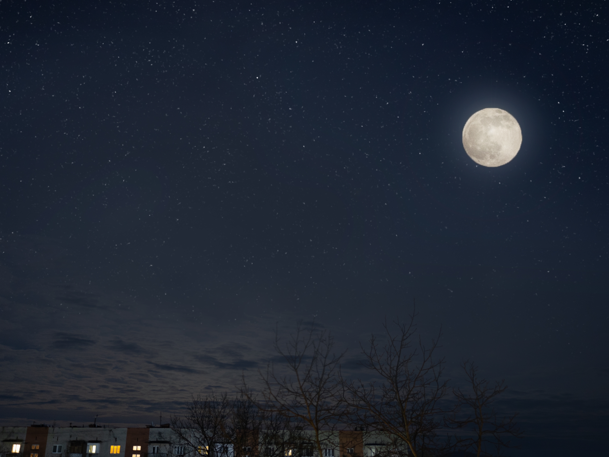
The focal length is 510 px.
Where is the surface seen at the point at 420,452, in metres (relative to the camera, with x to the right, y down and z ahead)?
(1.75, 3.50, 7.88)

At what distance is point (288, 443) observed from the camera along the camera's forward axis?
1328 cm

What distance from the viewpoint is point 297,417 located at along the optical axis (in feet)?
21.3

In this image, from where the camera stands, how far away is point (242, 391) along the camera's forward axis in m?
13.0

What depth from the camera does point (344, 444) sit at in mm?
9669

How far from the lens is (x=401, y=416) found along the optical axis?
6.51 m

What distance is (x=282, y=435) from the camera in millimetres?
18795

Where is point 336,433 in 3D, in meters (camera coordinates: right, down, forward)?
(0.60, 3.98, 9.72)

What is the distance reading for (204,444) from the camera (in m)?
32.1

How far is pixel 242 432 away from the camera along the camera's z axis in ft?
55.7

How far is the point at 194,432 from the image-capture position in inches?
2070
